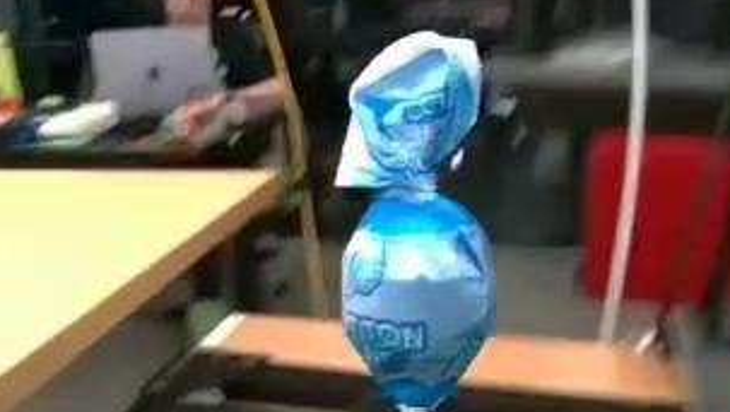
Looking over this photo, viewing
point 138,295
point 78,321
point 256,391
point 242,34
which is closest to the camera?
point 256,391

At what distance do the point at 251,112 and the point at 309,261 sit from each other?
63.3cm

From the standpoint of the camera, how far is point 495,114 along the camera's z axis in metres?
0.861

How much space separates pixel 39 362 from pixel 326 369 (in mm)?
188

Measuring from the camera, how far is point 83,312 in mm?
539

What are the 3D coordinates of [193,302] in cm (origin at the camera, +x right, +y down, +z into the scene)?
(-55.7, 31.3, 248.2)

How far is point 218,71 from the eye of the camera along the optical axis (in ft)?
6.906

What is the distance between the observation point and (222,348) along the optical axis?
48.8 centimetres

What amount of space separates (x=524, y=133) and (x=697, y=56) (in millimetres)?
178

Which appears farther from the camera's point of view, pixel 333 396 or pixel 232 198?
pixel 232 198

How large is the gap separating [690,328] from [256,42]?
211.9 centimetres

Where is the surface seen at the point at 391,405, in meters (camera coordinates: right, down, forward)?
(0.003, 0.026, 0.098)

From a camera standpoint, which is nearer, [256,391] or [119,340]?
[256,391]

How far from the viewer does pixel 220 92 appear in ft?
6.758

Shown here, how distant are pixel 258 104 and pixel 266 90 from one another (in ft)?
0.577

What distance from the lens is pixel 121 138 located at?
177.2 centimetres

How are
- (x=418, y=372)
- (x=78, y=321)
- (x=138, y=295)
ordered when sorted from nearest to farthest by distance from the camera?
(x=418, y=372) → (x=78, y=321) → (x=138, y=295)

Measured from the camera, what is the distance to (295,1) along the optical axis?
3.088m

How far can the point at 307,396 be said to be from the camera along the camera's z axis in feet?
1.448

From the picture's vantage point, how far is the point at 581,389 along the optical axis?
1.500ft

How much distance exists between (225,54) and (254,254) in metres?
0.655

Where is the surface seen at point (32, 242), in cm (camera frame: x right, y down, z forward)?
(-30.9, 3.3, 70.4)

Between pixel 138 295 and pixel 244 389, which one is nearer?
pixel 244 389
